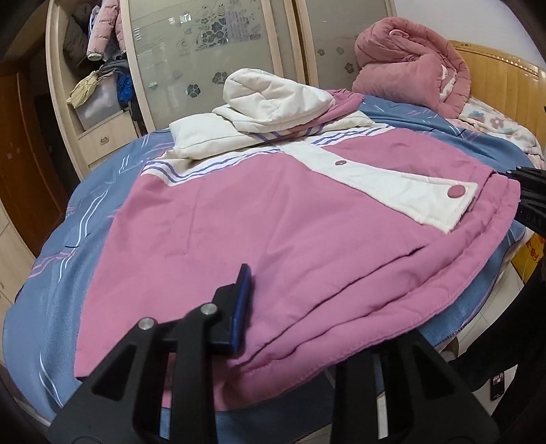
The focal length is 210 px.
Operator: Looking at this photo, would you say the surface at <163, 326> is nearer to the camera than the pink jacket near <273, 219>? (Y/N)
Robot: Y
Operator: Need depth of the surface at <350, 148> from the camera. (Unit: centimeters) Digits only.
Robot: 29.8
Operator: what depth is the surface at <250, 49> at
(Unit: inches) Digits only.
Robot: 34.5
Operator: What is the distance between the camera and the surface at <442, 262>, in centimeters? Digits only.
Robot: 8.5
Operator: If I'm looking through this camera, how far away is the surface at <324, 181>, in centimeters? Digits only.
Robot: 20.5
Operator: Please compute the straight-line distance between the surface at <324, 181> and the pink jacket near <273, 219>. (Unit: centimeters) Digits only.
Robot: 7.5
